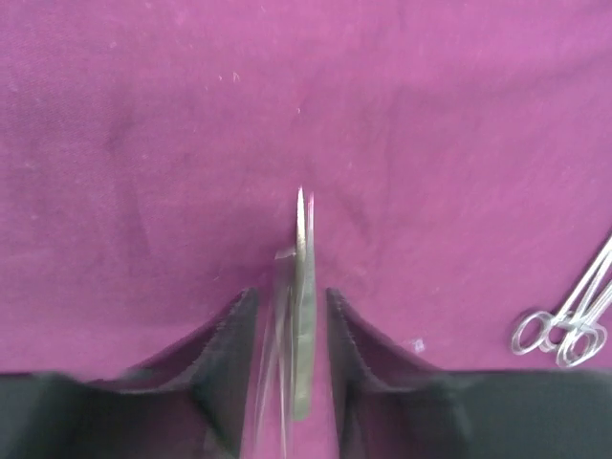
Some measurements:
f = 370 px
Depth of pixel (32, 311) from the viewer (inches)? A rough figure will do. 6
Depth of pixel (430, 163) from the viewer (inches)? A rough figure will do. 7
Depth of pixel (172, 137) from the viewer (inches)? A rough figure will do. 6
Depth of pixel (51, 257) from the viewer (inches)? A rough figure will do. 6
